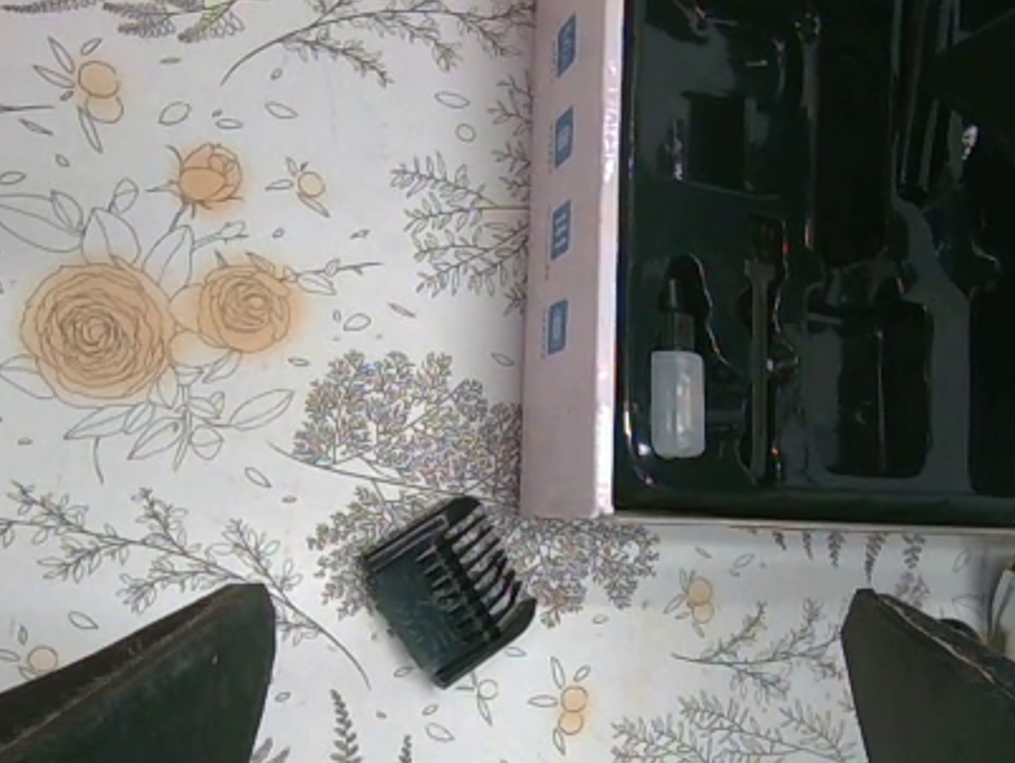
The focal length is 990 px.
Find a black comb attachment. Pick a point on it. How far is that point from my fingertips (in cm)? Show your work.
Where the fingertips would meet: pixel (559, 614), depth ~ 14.9 cm
Black comb attachment: pixel (440, 579), depth ~ 30.9 cm
Ahead = object depth - fingertip depth = 30.9 - 14.9 = 16.0 cm
Right of the fingertips ~ -3.9 cm
Down from the fingertips ~ 0.9 cm
Straight-line distance = sqrt(ahead**2 + right**2 + down**2) = sqrt(16.0**2 + (-3.9)**2 + 0.9**2) = 16.5 cm
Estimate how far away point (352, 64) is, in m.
0.310
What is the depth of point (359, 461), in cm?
30.9
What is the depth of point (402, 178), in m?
0.316
